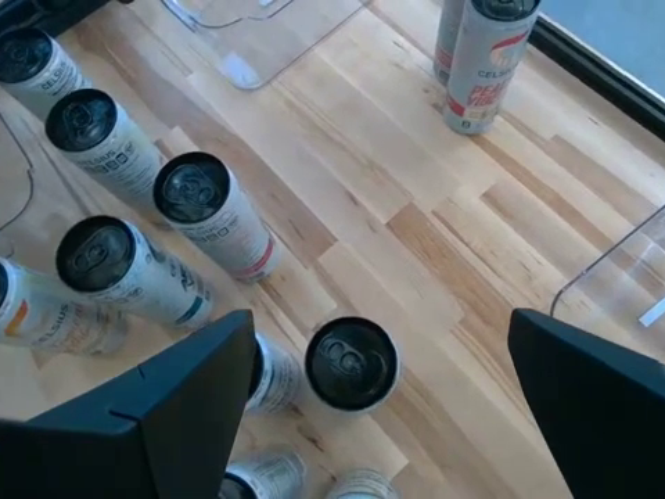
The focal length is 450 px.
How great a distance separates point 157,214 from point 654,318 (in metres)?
0.476

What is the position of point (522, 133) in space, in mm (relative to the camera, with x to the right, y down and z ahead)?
(203, -123, 471)

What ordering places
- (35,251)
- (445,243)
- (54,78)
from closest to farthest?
(54,78)
(445,243)
(35,251)

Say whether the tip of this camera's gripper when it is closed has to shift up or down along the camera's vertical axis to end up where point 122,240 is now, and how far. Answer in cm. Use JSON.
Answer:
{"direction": "up", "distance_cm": 2.4}

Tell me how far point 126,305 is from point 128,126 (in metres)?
0.136

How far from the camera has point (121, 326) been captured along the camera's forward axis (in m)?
0.432

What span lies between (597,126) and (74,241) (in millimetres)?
498

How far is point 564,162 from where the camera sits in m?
0.456

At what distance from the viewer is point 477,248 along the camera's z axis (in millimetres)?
436

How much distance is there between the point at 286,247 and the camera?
45.5cm

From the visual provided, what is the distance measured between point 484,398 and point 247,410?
220 mm

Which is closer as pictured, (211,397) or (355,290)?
(211,397)

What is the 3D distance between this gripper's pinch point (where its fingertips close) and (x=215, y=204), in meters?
0.223

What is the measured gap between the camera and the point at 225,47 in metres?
0.544

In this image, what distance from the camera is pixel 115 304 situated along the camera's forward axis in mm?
316

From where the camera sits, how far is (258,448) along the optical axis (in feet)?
1.299

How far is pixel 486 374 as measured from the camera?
15.67 inches

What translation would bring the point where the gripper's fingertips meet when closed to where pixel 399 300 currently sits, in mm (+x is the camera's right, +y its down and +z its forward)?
(51, 30, 318)

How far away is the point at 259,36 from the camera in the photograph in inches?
21.44

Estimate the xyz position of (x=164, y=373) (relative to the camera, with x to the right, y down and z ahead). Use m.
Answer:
(-0.027, 0.020, 0.072)

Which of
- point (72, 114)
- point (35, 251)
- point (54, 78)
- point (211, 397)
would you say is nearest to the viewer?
point (211, 397)

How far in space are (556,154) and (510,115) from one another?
6.4 centimetres

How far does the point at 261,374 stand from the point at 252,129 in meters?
0.315

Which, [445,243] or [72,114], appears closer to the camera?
[72,114]

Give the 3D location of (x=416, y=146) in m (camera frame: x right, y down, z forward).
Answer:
(0.090, -0.110, 0.478)

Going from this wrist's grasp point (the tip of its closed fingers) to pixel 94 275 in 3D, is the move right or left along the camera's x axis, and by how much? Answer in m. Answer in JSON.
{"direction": "left", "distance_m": 0.169}

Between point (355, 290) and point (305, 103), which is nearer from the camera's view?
point (355, 290)
